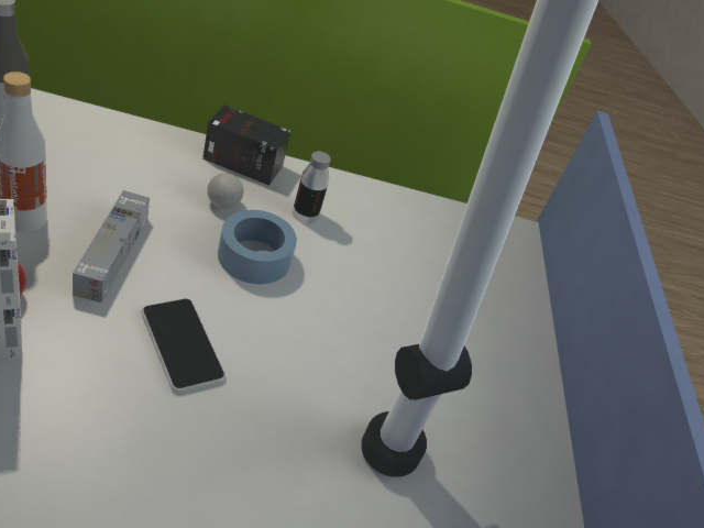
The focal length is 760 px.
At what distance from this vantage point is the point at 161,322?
1021mm

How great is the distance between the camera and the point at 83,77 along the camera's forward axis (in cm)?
158.3

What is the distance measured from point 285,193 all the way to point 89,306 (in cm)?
40.1

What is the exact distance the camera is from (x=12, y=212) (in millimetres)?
840

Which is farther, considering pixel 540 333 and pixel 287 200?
pixel 287 200

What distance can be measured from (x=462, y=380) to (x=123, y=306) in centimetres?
47.8

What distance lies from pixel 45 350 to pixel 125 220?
0.735 feet

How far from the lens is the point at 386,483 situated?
3.082 ft

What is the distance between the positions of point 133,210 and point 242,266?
177mm

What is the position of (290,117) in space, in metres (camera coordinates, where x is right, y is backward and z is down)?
(-0.128, -1.600, -0.309)

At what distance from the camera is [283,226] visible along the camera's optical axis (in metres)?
1.16

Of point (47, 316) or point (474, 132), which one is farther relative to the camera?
point (474, 132)

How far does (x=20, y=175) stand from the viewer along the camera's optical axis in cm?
101.9

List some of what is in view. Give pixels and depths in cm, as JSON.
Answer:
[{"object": "box", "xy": [245, 144], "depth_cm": 125.8}, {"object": "bottle", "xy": [311, 188], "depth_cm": 120.2}]

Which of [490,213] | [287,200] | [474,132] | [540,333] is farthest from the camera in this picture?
[474,132]

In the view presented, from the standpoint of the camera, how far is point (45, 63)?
1.57 metres

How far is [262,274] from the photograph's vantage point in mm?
1114

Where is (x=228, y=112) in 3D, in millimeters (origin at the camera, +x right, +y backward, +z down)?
(-208, -1286, -255)
